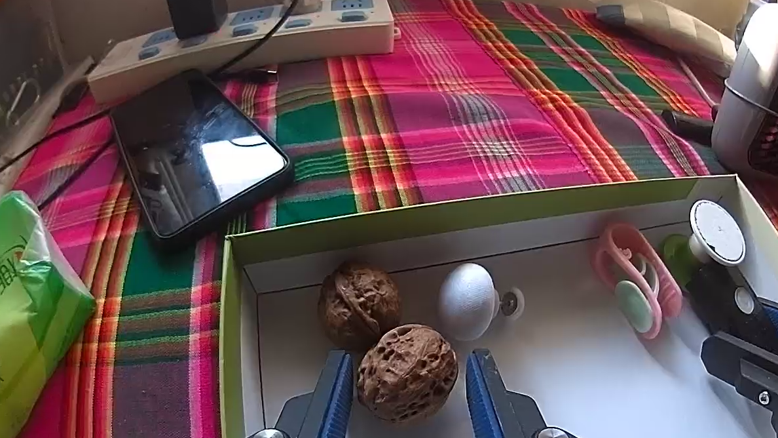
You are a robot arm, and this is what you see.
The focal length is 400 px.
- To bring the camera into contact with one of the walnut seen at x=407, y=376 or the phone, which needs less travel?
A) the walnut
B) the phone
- A) the walnut
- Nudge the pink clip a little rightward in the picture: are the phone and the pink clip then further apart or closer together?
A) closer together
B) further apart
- B) further apart
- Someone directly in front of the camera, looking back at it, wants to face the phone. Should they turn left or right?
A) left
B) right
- B) right
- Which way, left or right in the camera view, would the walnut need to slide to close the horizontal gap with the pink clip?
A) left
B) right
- B) right
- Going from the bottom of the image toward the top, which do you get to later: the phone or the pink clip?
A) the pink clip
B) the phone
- B) the phone
